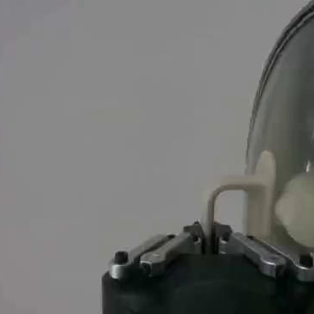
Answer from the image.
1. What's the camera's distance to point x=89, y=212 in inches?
20.1 inches
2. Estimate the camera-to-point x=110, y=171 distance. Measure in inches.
19.4 inches
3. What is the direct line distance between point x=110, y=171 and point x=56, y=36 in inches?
8.9 inches
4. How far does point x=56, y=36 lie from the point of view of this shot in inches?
17.7 inches
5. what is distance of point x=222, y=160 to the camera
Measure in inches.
19.0 inches
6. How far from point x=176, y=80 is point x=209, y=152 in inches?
5.2 inches
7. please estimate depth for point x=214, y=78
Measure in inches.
17.9 inches
